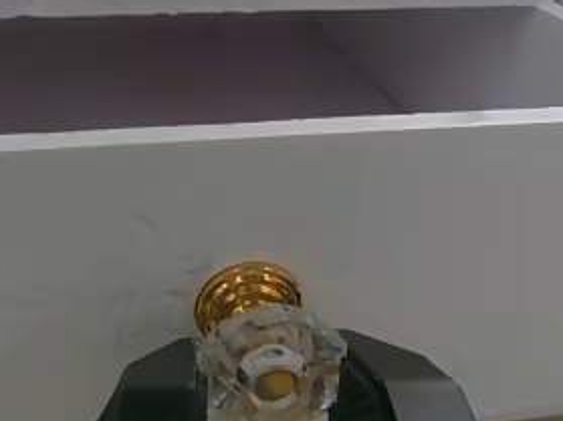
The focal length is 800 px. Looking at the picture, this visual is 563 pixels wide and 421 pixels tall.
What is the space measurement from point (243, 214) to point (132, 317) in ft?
0.06

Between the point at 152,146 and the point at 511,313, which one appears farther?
the point at 511,313

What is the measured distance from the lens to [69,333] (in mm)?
96

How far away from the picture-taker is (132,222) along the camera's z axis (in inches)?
3.53

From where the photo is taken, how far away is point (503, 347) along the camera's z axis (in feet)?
0.39

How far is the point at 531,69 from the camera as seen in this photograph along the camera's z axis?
0.16 metres

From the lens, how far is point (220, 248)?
95 mm

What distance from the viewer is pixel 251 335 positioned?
87 millimetres

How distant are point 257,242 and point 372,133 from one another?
0.060ft

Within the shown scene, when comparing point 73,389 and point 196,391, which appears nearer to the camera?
point 196,391

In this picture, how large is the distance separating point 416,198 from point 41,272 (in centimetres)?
4.5

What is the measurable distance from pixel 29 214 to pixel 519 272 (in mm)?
65

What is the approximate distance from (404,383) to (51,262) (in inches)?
1.63

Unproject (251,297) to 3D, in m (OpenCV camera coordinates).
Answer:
(-0.004, 0.010, 0.094)

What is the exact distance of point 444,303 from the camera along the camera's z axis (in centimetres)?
10.9

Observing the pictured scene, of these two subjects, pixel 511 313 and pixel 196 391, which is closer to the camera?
pixel 196 391

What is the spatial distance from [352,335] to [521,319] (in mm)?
35

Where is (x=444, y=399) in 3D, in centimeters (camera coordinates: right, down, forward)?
(1.5, 1.8, 7.7)

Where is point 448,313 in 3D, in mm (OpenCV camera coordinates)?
(22, 14, 110)

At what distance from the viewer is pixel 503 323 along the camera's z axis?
0.12 metres

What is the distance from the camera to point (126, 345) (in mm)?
99
